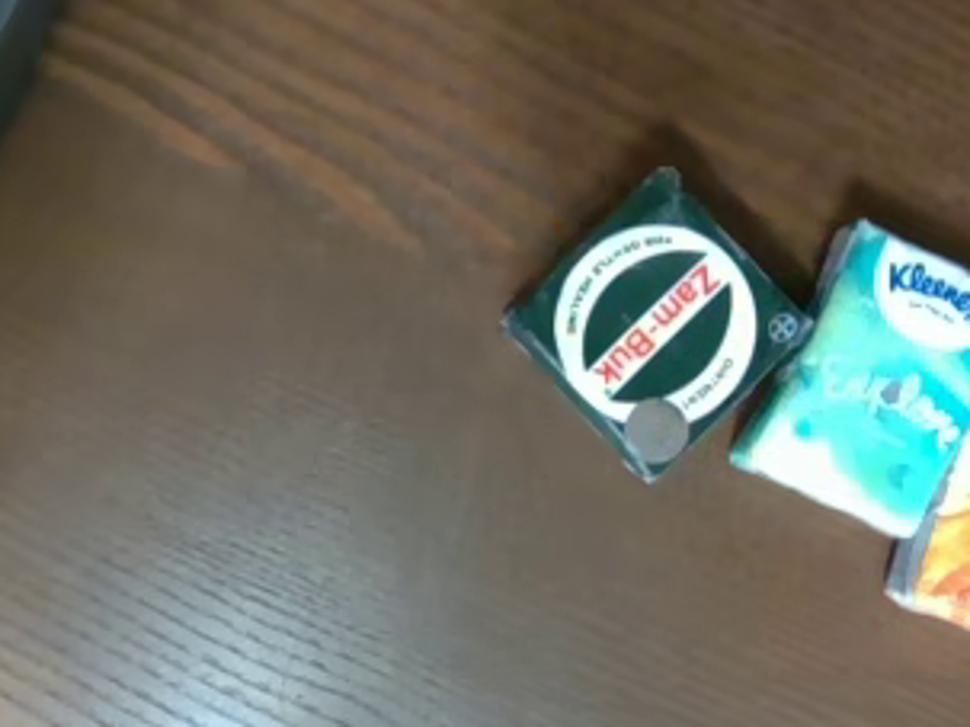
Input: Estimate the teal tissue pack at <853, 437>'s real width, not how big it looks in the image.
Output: approx. 4.8 cm
